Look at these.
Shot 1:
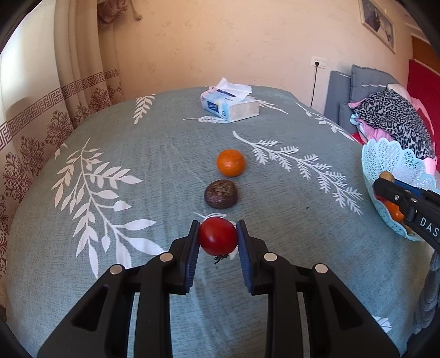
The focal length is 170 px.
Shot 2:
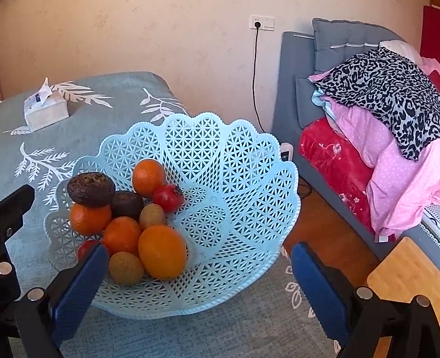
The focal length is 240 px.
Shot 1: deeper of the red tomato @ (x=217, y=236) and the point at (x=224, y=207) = the point at (x=224, y=207)
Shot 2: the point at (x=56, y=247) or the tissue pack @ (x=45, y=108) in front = the point at (x=56, y=247)
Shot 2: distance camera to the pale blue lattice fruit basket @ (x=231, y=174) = 24.2 centimetres
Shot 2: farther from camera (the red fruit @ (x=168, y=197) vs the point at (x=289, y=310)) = the red fruit @ (x=168, y=197)
